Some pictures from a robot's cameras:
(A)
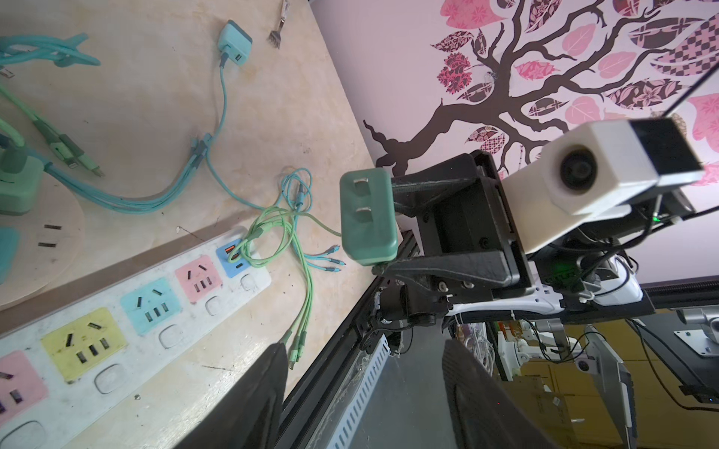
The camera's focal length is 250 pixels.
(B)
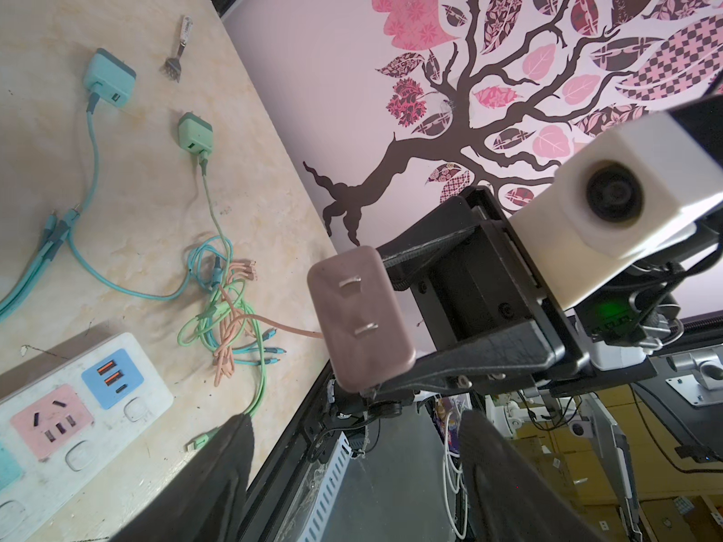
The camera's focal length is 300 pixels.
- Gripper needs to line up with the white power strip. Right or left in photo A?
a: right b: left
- b: left
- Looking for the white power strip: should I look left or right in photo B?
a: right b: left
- b: left
